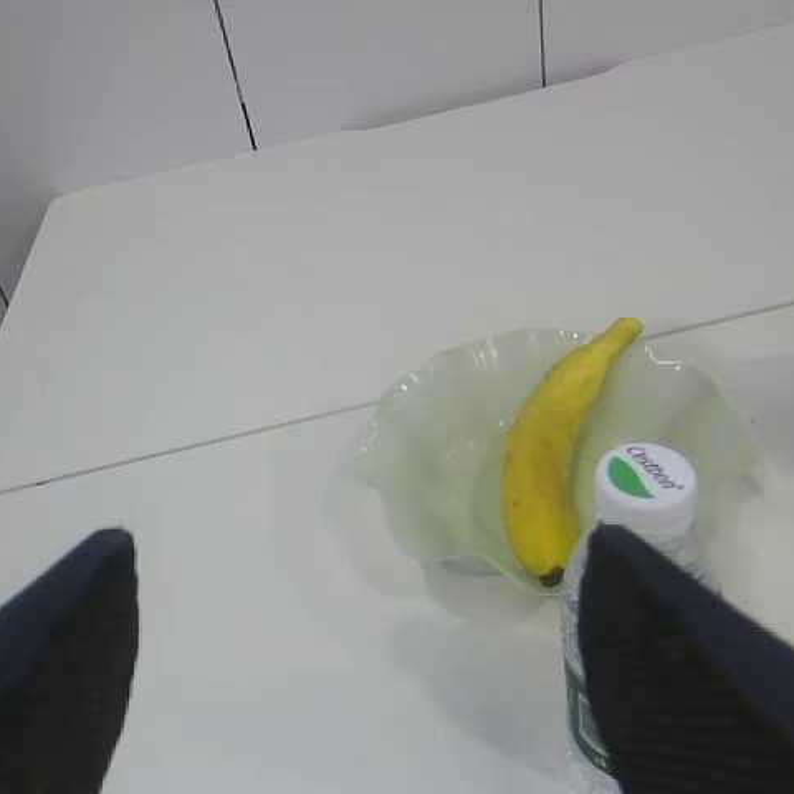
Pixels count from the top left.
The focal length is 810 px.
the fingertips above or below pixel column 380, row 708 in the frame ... above
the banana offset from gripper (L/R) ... right 12 centimetres
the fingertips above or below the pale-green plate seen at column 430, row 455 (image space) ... below
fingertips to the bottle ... 18 centimetres
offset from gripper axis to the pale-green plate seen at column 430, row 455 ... right 5 centimetres, then down 17 centimetres
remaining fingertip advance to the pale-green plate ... 37 centimetres
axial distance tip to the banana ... 34 centimetres
